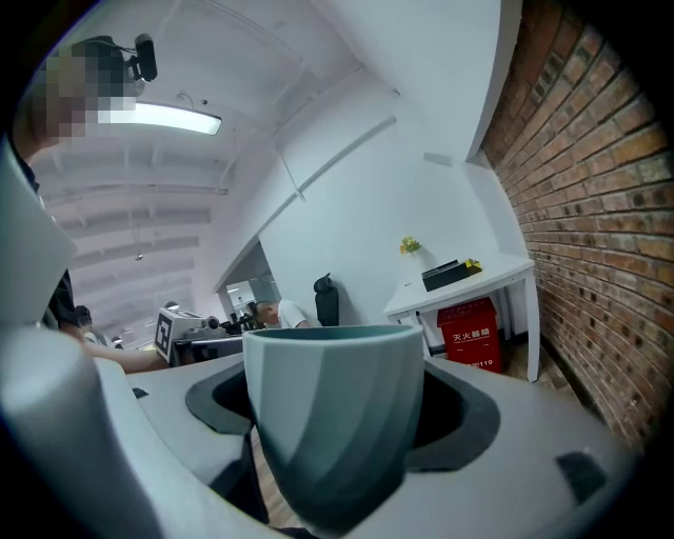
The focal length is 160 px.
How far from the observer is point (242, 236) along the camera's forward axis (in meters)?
2.41

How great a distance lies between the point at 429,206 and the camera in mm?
1097

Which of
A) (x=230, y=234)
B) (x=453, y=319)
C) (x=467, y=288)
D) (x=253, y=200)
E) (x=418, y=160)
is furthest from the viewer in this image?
(x=230, y=234)

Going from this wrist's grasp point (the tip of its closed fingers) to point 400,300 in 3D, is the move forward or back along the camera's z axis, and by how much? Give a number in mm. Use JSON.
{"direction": "forward", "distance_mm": 823}

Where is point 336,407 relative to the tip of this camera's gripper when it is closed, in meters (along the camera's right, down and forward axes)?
(0.007, 0.004, -0.052)

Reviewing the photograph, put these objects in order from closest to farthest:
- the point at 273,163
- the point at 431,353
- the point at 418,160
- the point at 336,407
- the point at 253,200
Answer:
the point at 336,407 → the point at 418,160 → the point at 431,353 → the point at 273,163 → the point at 253,200

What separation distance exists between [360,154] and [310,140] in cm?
64.8

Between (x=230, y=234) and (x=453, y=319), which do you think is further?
(x=230, y=234)

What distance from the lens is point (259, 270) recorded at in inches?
151.32

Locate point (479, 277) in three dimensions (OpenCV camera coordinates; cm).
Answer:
(69.4, 2.7, 62.1)

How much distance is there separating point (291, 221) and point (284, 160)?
78.1 centimetres

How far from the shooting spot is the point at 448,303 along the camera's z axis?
66.9 centimetres

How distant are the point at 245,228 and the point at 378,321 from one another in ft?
7.79

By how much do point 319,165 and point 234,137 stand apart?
1.50m

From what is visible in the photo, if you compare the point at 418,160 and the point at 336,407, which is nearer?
the point at 336,407

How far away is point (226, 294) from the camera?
463.6 cm

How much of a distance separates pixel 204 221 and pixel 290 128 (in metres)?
3.02

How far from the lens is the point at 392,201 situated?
123.9 cm

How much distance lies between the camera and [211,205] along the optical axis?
2929 mm

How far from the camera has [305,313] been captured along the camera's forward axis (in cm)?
125.9

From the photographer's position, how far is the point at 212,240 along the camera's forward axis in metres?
3.23

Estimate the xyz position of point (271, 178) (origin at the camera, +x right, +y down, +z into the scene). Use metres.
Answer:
(-0.869, -1.236, 1.837)

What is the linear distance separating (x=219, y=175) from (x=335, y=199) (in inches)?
89.64

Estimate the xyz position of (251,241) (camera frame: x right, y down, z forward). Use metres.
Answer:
(-1.383, -0.488, 2.359)

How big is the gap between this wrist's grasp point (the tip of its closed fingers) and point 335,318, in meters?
1.34

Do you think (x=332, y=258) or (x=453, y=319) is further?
(x=332, y=258)

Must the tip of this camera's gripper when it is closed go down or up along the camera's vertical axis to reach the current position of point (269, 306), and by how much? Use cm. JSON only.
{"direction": "down", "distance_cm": 23.7}
